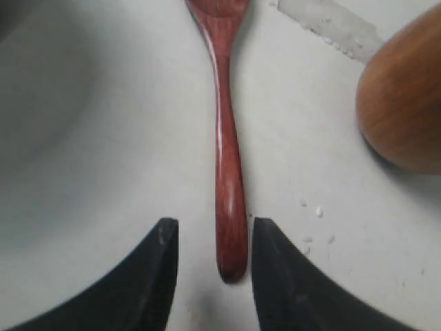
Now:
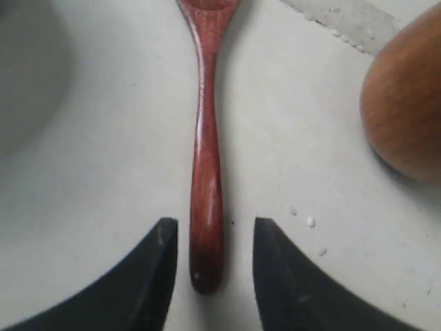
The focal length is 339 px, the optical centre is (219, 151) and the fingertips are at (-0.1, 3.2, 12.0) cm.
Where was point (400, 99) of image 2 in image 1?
[398, 96]
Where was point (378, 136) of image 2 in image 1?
[376, 131]
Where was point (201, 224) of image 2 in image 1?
[226, 217]
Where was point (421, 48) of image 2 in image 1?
[416, 50]
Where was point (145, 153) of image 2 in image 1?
[168, 152]
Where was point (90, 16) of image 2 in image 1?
[108, 21]
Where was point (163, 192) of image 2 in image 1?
[187, 188]
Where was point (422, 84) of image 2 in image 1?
[418, 81]
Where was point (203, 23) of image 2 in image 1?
[215, 30]
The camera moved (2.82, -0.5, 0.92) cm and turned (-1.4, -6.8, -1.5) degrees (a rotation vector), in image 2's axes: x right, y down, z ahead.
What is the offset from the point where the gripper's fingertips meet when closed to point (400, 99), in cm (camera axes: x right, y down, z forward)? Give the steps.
Same point in image 1: (398, 96)
Lens distortion: small
With the camera's turn undone = (398, 96) rotated by (1.4, 6.8, 1.5) degrees = (456, 89)
Parallax in x = 456 - 400 = 56 px
Pixels from centre = 456 - 219 = 237 px
Depth = (focal length · move right - pixels from centre · move ahead) / parallax = (339 · 2.82 - 237 · 0.92) / 56 = (955.98 - 218.04) / 56 = 737.94 / 56 = 13.2 cm
Right of the camera = (x - centre x) · depth / focal length = (400 - 219) · 13.2 / 339 = 7.0 cm
Down from the camera = (y - centre y) · depth / focal length = (99 - 151) · 13.2 / 339 = -2.0 cm
From the fingertips = (right, down, depth) - fingertips = (7.0, -2.0, 13.2) - (-0.1, 3.2, 12.0) = (7.1, -5.2, 1.2) cm
Between the fingers? no
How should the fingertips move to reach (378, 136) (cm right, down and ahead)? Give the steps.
Same point in image 1: (376, 131)
Lens distortion: small
With the camera's turn undone = (376, 131) rotated by (1.4, 6.8, 1.5) degrees = (429, 126)
Parallax in x = 429 - 378 = 51 px
Pixels from centre = 429 - 219 = 210 px
Depth = (focal length · move right - pixels from centre · move ahead) / parallax = (339 · 2.82 - 210 · 0.92) / 51 = (955.98 - 193.2) / 51 = 762.78 / 51 = 15.0 cm
Right of the camera = (x - centre x) · depth / focal length = (378 - 219) · 15.0 / 339 = 7.0 cm
Down from the camera = (y - centre y) · depth / focal length = (136 - 151) · 15.0 / 339 = -0.7 cm
From the fingertips = (right, down, depth) - fingertips = (7.0, -0.7, 15.0) - (-0.1, 3.2, 12.0) = (7.1, -3.9, 3.0) cm
Between the fingers? no
